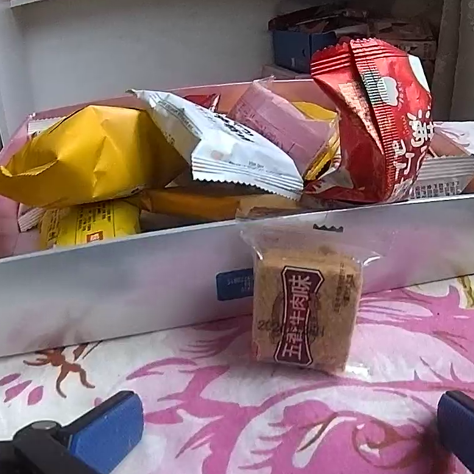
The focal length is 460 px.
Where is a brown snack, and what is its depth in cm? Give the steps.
Location: (305, 293)
Opposite edges: (295, 365), (311, 249)
Size in pixels = √((311 - 295)² + (365 - 249)²) = 117 px
Real size ≈ 4.0 cm
Distance from the camera = focal length × real size / size in pixels = 460 × 4.0 / 117 = 15.7 cm
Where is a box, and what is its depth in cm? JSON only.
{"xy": [11, 295], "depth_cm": 14.3}
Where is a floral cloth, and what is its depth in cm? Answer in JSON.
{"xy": [240, 438], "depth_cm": 14.2}
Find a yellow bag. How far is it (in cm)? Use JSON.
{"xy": [102, 153], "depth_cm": 17.4}
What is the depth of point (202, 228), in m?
0.150
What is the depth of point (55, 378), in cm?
15.4
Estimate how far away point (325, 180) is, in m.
0.166
